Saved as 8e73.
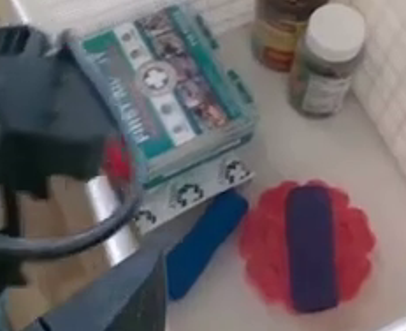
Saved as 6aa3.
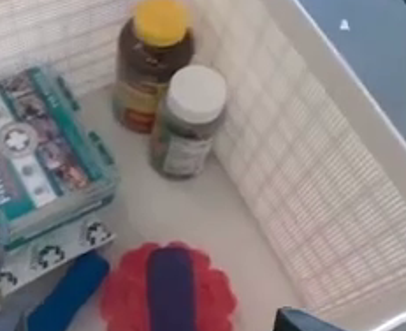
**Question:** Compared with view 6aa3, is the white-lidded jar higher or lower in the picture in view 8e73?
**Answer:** higher

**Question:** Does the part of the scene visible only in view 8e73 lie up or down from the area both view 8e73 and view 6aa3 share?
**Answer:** down

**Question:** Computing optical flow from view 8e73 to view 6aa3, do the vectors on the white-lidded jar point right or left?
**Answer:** left

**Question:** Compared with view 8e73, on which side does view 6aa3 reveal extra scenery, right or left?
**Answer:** right

